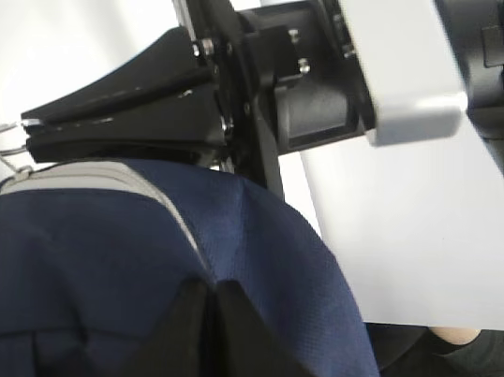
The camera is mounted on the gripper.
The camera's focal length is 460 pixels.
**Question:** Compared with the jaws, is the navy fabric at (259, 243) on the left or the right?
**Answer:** Right

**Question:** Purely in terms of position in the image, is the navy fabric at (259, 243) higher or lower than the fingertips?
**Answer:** Higher

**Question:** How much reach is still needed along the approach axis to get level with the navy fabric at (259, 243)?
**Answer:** 2.1cm

